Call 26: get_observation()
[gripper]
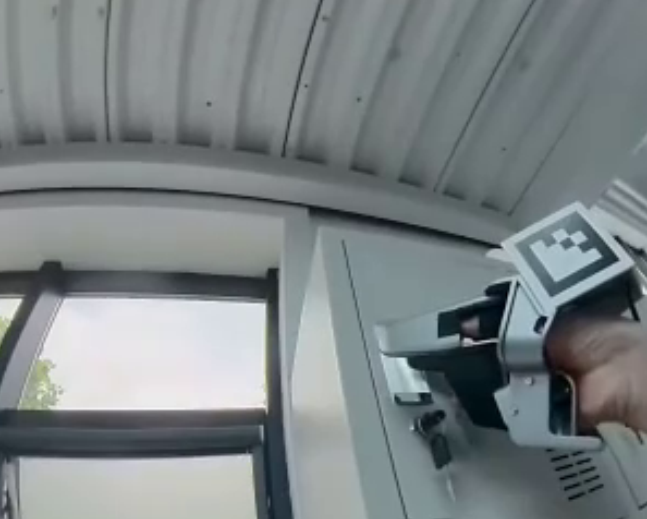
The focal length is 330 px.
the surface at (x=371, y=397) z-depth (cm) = 27
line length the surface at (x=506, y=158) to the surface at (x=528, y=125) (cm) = 19
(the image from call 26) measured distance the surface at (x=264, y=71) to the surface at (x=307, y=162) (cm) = 42
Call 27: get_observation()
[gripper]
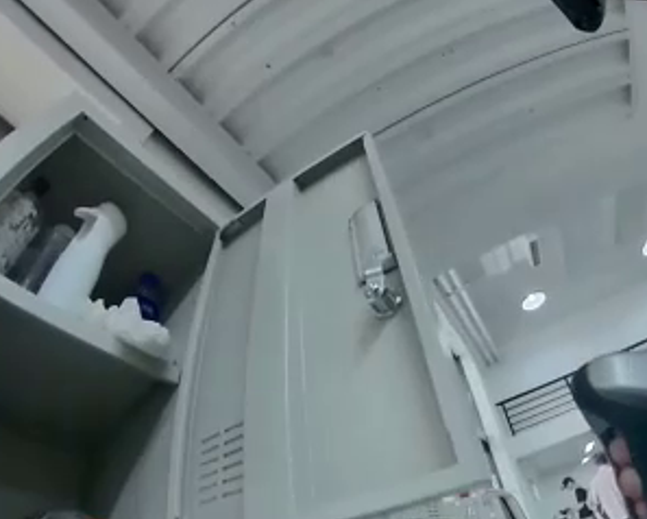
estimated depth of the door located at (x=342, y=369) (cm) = 22
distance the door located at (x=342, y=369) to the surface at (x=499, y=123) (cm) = 167
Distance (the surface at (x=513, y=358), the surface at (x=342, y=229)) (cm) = 704
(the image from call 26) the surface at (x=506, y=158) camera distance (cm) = 153
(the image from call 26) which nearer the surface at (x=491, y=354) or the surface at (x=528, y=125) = surface at (x=491, y=354)
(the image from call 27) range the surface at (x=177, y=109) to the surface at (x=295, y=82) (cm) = 47
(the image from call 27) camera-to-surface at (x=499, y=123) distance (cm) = 147
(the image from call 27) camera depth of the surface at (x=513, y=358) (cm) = 586
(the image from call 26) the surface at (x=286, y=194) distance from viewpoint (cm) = 143
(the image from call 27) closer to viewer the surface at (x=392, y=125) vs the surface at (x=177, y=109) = surface at (x=177, y=109)
